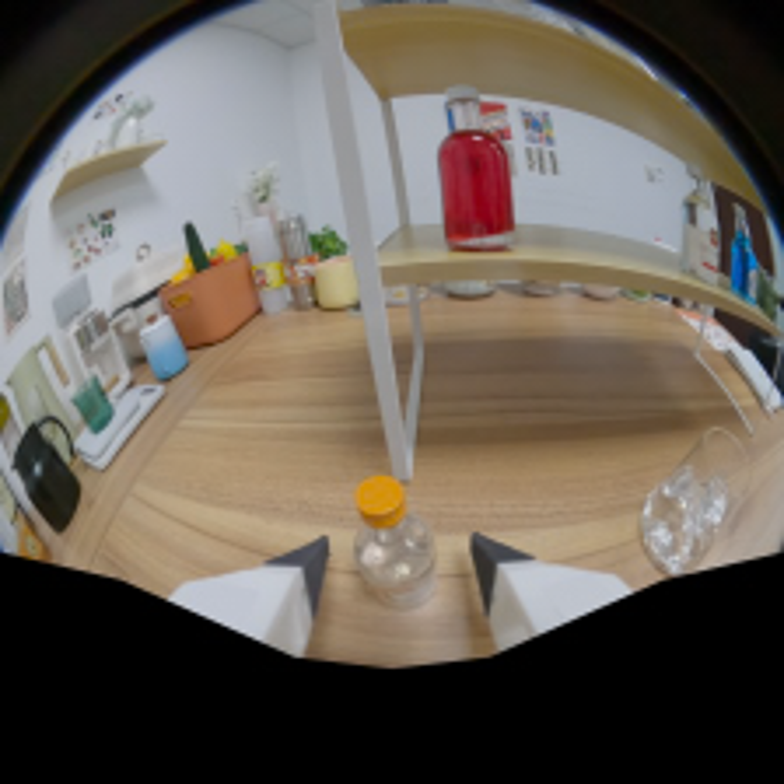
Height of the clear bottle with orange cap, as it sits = 9.8 cm
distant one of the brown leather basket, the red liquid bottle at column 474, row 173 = The brown leather basket
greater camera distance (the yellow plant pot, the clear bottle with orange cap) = The yellow plant pot
